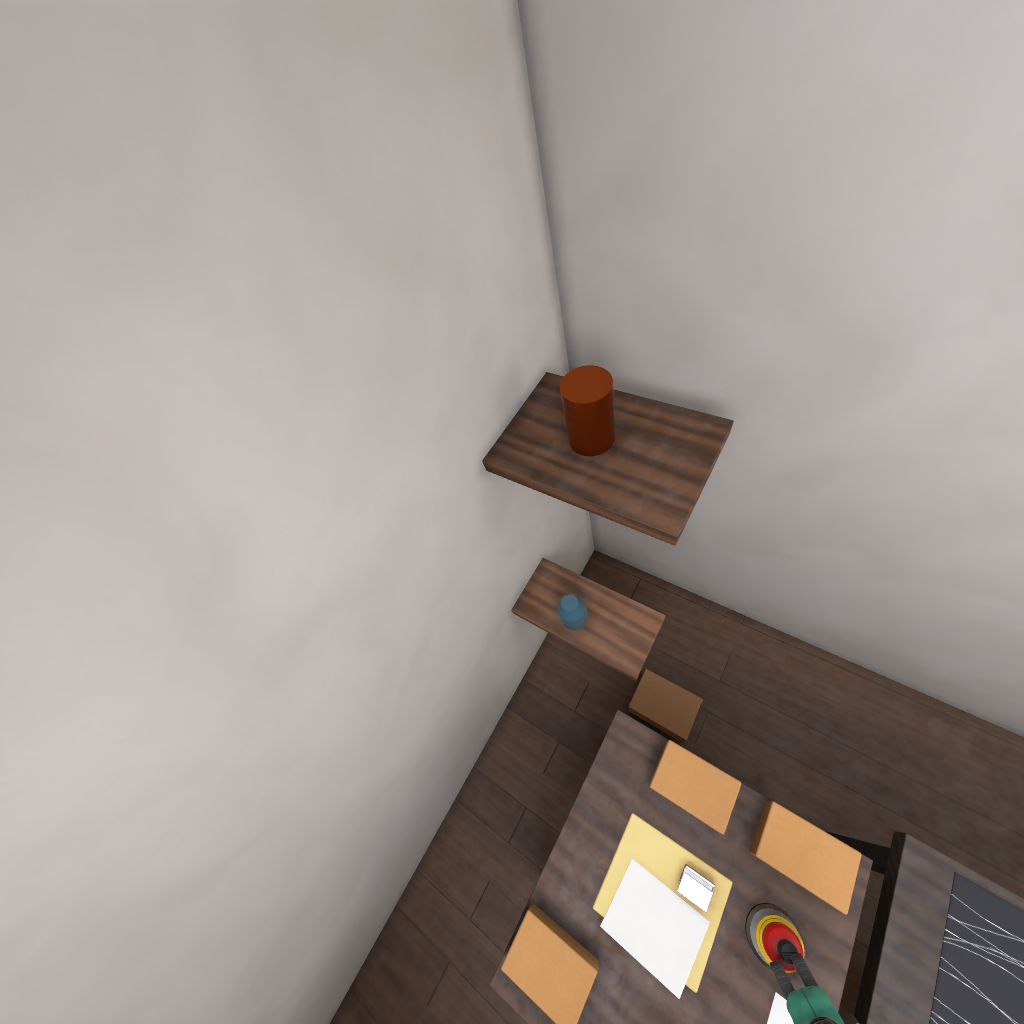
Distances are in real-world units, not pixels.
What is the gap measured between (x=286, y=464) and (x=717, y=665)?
1783 millimetres

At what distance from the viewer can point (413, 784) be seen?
1352mm

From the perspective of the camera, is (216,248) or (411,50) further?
(411,50)

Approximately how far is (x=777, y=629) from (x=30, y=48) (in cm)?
221.4

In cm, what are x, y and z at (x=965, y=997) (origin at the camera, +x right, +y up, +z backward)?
(79.2, -84.8, -77.4)

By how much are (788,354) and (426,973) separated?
2.147m

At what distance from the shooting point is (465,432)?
2.998 feet

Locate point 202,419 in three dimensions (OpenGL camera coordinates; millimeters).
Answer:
(-343, 102, -491)

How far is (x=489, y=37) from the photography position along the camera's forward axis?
620mm

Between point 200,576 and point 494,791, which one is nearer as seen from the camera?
point 200,576

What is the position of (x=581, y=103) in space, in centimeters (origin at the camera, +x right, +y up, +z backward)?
(10.9, 64.2, -69.6)

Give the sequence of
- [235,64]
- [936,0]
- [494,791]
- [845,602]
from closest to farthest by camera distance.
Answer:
[235,64]
[936,0]
[845,602]
[494,791]

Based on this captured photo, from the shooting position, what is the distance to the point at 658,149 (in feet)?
2.268

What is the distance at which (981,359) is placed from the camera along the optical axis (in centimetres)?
68.8

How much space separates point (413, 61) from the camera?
0.543 metres

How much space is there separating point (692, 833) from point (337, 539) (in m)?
0.977

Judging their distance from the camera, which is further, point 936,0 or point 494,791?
point 494,791

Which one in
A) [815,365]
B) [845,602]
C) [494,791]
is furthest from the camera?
[494,791]

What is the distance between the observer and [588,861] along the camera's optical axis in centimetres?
98.2

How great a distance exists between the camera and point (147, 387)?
1.439 ft

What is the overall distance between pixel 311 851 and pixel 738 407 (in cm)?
140.0

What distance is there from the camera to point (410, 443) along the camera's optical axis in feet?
2.582

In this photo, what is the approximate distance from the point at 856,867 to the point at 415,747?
3.361 ft
